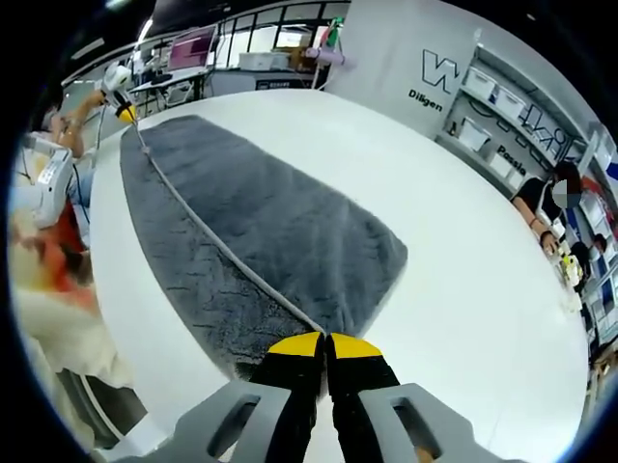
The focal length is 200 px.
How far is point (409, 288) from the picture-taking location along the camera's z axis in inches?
8.67

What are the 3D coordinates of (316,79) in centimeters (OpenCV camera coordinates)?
(-5.3, -207.9, 203.9)

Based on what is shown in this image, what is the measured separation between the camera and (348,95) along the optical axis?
2.240 meters

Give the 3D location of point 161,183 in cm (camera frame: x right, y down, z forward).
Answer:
(-25.0, -9.0, 24.2)

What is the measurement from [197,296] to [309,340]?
0.418ft

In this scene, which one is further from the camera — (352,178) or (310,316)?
(352,178)

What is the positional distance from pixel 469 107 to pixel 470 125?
508 mm

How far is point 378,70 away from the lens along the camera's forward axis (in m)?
1.843

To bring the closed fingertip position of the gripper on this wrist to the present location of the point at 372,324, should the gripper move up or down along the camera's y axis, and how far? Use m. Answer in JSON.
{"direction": "down", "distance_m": 0.027}

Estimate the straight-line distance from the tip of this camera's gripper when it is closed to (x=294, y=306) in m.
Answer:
0.062

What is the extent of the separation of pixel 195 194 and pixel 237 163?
0.097 m

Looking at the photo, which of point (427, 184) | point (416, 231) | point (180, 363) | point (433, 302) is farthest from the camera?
point (427, 184)

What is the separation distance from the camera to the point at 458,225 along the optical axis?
34.0 centimetres

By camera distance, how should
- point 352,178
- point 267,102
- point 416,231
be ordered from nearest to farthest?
point 416,231, point 352,178, point 267,102

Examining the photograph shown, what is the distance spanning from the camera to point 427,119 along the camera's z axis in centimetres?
194.3

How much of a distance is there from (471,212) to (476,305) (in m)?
0.282

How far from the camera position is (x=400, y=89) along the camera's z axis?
1.904 meters

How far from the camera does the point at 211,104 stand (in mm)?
552

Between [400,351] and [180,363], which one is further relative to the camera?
[400,351]

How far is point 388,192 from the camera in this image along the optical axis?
0.345m

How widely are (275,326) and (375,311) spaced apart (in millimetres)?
99

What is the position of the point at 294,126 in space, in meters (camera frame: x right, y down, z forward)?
(-0.068, -0.294, 0.467)

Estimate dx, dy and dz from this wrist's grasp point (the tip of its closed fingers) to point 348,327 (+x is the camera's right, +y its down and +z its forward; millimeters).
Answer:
(14, 26, 49)

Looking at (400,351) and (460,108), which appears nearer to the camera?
(400,351)

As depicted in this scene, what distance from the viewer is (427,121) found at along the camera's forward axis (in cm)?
195.4

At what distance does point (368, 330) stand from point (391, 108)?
277.5 centimetres

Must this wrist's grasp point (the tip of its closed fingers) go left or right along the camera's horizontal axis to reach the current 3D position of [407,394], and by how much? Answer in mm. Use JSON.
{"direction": "right", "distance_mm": 19}
